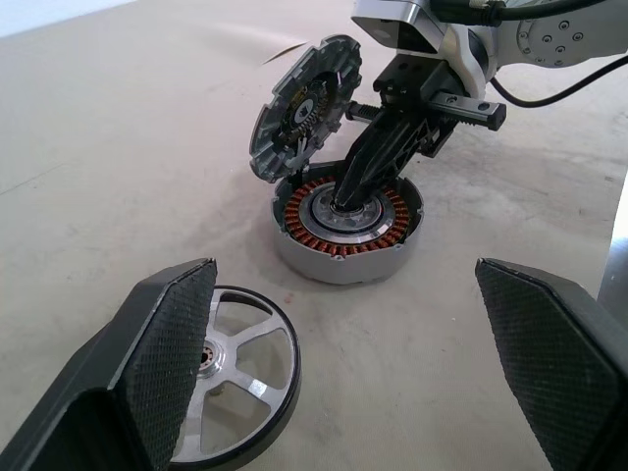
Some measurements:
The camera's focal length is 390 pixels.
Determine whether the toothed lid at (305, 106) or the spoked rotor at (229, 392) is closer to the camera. The spoked rotor sits closer.
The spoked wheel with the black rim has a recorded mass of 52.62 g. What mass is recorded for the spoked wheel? The recorded mass of the spoked wheel is 52.62 g.
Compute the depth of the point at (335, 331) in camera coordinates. Roughly 211 millimetres from the viewpoint.
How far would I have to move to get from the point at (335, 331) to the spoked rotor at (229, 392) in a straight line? Straight line: 63 millimetres.
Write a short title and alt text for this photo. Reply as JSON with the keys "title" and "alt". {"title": "Robot Arm Among Motor Parts", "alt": "View between two dark gripper fingers of a pale surface with a spoked wheel, a round housing with copper windings, and another robot arm reaching into the housing."}
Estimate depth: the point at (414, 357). Roughly 200 millimetres.
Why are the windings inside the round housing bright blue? They aren't blue; the windings in the housing are copper-orange.
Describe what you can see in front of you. Between your two dark, textured gripper fingers is a pale, slightly marked surface with a silver spoked wheel that has a black rim. Further back, a round grey housing holds a ring of copper windings, and a toothed disc is tilted up beside it. Another robot arm reaches in from the upper right with its black gripper in the middle of the housing.
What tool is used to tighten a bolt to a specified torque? A torque wrench
